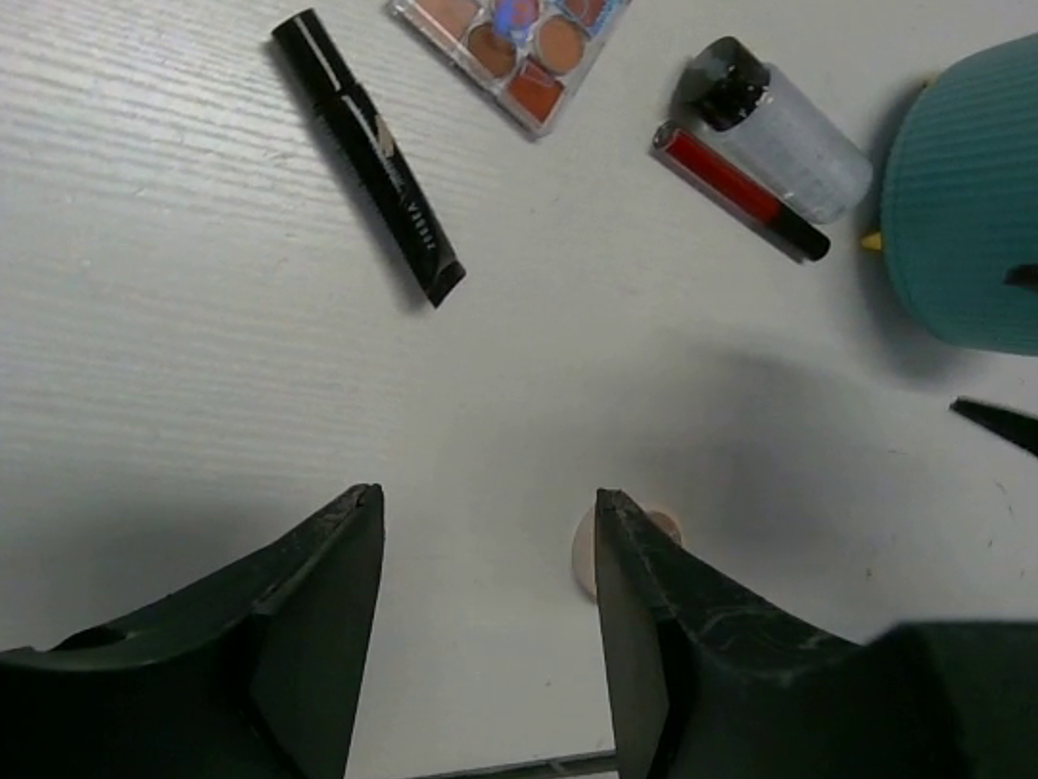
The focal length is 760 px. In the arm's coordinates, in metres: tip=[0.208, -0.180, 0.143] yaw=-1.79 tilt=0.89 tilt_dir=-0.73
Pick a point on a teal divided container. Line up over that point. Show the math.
Teal divided container: pixel (994, 188)
Where the gripper would land: (306, 422)
Offset right in the picture ~ 0.261 m
Offset up in the picture ~ 0.089 m
Picture right, in the arm's axes = (cos(yaw), sin(yaw)) = (cos(-1.79), sin(-1.79)) = (-0.217, -0.976)
Picture up, in the arm's axes = (-sin(yaw), cos(yaw)) = (0.976, -0.217)
Move = offset right * picture right + offset up * picture up = 0.261 * (-0.217, -0.976) + 0.089 * (0.976, -0.217) = (0.030, -0.274) m
New position = tip + move = (0.208, -0.180) + (0.030, -0.274) = (0.238, -0.454) m
Distance to move = sqrt(0.030**2 + (-0.274)**2) = 0.276 m
Already lined up (within 0.02 m)? 0.276 >= 0.02, so no
